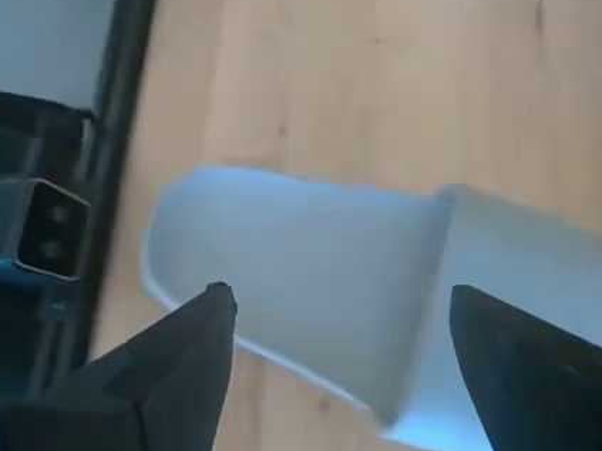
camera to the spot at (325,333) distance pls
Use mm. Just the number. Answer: 239
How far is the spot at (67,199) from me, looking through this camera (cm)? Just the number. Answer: 24
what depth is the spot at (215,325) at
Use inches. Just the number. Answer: 3
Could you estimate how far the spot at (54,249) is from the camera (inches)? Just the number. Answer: 9
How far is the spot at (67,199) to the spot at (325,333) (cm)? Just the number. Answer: 15
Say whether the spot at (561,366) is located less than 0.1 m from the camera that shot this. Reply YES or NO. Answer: YES
